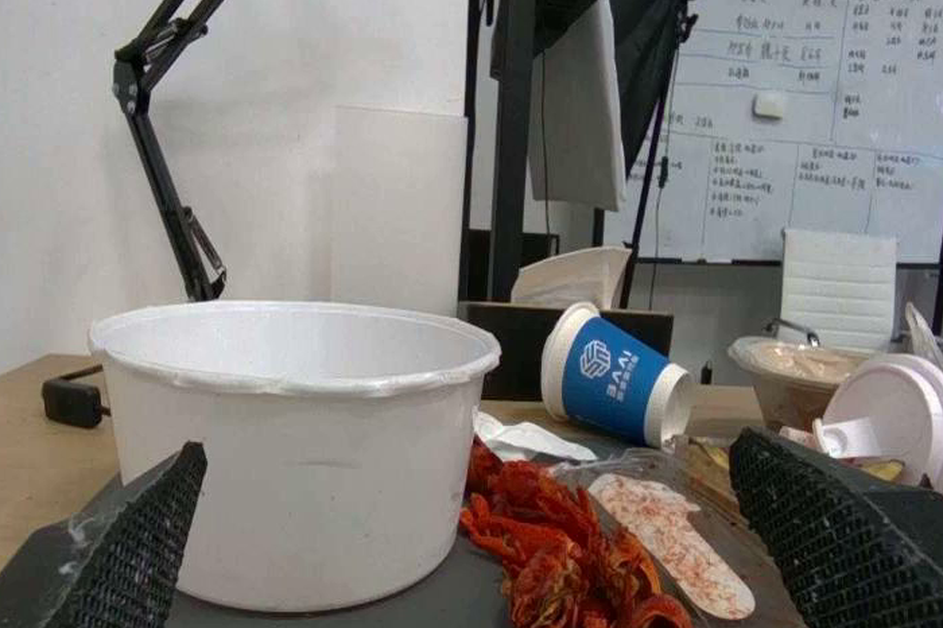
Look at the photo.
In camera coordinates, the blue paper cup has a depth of 59.7 centimeters.
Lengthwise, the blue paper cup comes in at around 13.8 centimeters.
